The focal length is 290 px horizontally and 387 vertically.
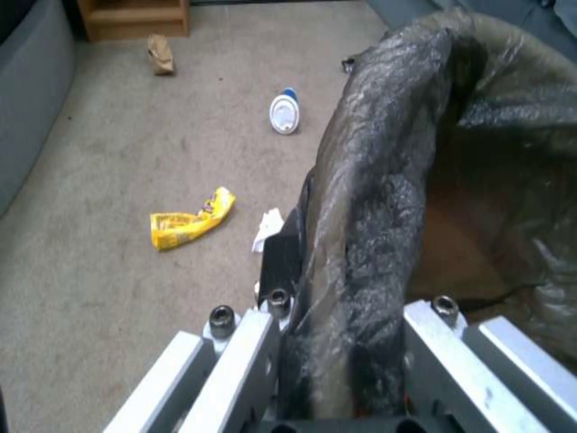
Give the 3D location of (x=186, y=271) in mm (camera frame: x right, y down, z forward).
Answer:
(-203, 79, 586)

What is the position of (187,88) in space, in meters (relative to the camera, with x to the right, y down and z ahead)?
(-0.342, -0.335, 1.002)

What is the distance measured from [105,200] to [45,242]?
0.447 feet

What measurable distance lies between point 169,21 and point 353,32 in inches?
31.41

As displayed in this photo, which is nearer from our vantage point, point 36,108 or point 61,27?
point 36,108

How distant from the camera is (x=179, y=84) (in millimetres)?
1013

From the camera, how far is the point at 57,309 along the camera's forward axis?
0.52 metres

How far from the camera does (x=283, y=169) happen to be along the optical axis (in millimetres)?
781

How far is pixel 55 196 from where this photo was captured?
68.1cm

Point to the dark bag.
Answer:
(373,180)

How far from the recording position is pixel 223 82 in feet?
3.38

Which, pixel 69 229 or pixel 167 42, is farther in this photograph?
pixel 167 42

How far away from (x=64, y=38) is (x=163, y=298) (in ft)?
2.84

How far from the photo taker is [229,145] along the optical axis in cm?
84.3

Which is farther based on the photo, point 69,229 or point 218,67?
point 218,67

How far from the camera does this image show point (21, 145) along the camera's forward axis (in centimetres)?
71.7

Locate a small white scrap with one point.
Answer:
(267, 227)

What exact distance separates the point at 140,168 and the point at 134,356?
416mm

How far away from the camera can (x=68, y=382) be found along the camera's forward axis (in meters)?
0.46
